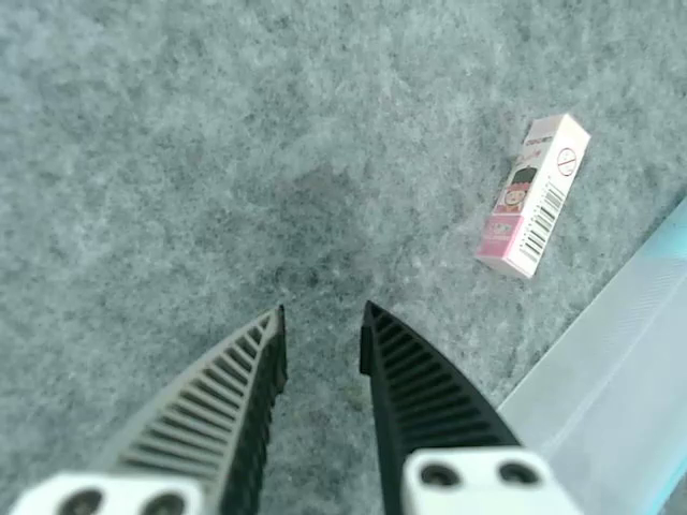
**Question:** How much further away from here is the surface at 474,342 than the surface at 22,466 in centimetres? No need to be exact.
**Answer:** 7

**Question:** closest to cam between the surface at 440,416 and the surface at 497,59?
**Answer:** surface at 440,416

**Question:** Could you tell me how far apart the surface at 497,59 and the surface at 143,24 really are in centimetres? No need to be exact.
**Answer:** 14

